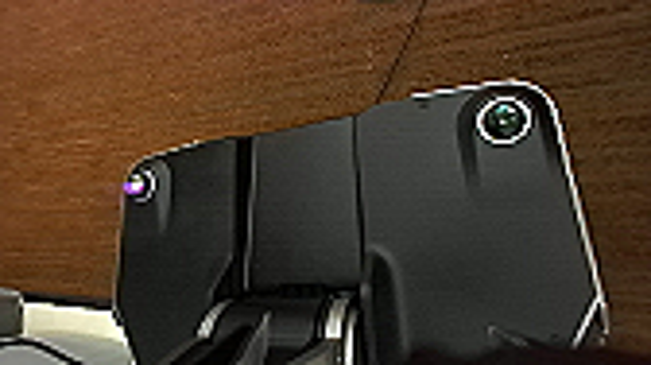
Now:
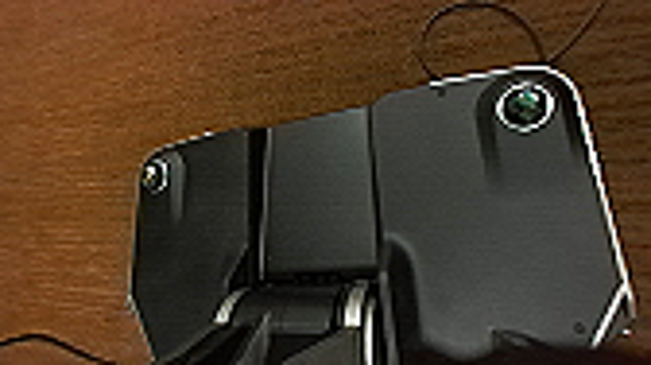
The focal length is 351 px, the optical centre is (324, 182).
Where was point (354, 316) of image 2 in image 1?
[335, 328]
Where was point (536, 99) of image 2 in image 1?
[514, 113]
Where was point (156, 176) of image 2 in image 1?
[142, 185]
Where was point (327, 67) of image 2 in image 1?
[315, 77]
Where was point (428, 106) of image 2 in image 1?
[411, 118]
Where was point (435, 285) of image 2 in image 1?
[417, 296]
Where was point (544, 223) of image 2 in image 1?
[522, 234]
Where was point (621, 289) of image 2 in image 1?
[596, 300]
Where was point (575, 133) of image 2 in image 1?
[552, 149]
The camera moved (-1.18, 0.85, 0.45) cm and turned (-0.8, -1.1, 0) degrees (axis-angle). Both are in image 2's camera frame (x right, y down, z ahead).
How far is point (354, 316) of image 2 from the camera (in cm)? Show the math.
Match in image 1: (335, 328)
Lens distortion: small
With the camera's turn undone = (335, 328) rotated by (0.8, 1.1, 0) degrees = (342, 322)
Parallax in x = 342 − 354 = -12 px
Pixels from centre = 342 − 324 = 18 px
Depth = (focal length × move right − pixels from centre × move ahead) / parallax = (351 × (-1.18) − 18 × 0.45) / (-12) = (-414.18 − 8.1) / (-12) = -422.28 / (-12) = 35.2 cm
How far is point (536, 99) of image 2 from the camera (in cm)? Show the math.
Match in image 1: (514, 113)
Lens distortion: small
With the camera's turn undone = (514, 113) rotated by (0.8, 1.1, 0) degrees = (523, 107)
Parallax in x = 523 − 536 = -13 px
Pixels from centre = 523 − 324 = 199 px
Depth = (focal length × move right − pixels from centre × move ahead) / parallax = (351 × (-1.18) − 199 × 0.45) / (-13) = (-414.18 − 89.55) / (-13) = -503.73 / (-13) = 38.7 cm
